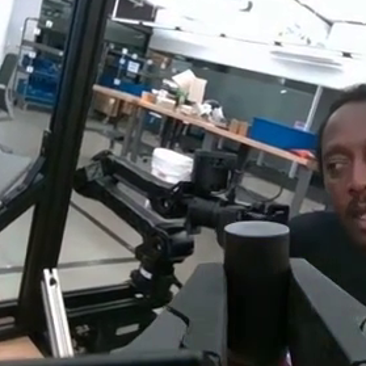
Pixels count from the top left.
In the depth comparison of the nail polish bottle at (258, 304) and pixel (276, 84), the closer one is the nail polish bottle at (258, 304).
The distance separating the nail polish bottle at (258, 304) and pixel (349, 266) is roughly 0.60 m.
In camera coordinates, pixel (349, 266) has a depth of 0.63 m.
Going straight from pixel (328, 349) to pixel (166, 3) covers 5.54 m.
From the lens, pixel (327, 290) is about 0.08 m away.
